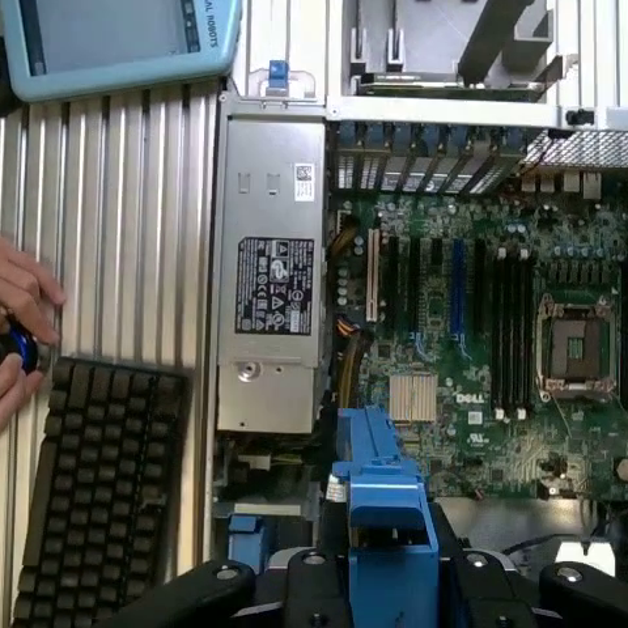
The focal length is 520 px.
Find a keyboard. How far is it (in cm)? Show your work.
Pixel: (94, 497)
Opposite edges: (35, 490), (166, 512)
Size in the image = √((166 - 35)² + (512 - 490)²) = 133 px
Real size ≈ 11.8 cm
Distance from the camera = focal length · real size / size in the image = 520 · 11.8 / 133 = 46.1 cm
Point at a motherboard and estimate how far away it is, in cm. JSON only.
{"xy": [513, 340], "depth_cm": 48.8}
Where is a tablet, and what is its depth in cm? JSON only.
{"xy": [121, 39], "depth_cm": 48.4}
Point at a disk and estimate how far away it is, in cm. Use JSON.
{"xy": [382, 517], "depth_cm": 10.8}
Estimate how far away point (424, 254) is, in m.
0.490
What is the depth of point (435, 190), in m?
0.483
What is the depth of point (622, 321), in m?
0.490
